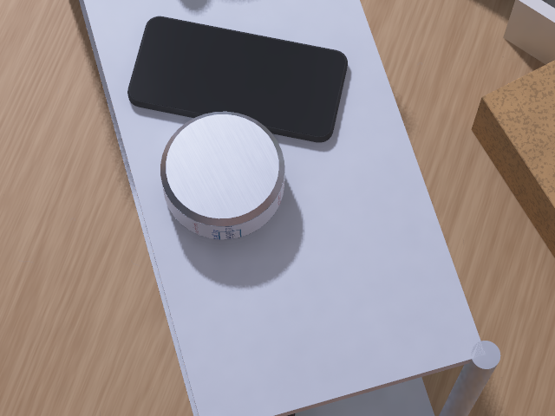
Input: Compute the depth of the phone located at (x=238, y=77) in camera coordinates.
Output: 102.7 centimetres
Input: Find the depth of pixel (x=364, y=99).
Output: 103.1 centimetres
Input: What's the range from the camera to the can located at (x=223, y=175)?
Output: 97.1 centimetres
Input: How much distance lies between the can located at (x=223, y=175) and the phone located at (x=238, y=77), point to point?
Output: 9.1 centimetres
Input: What's the depth of pixel (x=375, y=347) in this frame?
Output: 96.5 centimetres
Input: quick q: pixel (x=212, y=316) under 200 centimetres from the cam?
Output: Yes
Input: How far does pixel (x=539, y=105) lie from the point of view of this shot?
Output: 125.3 centimetres
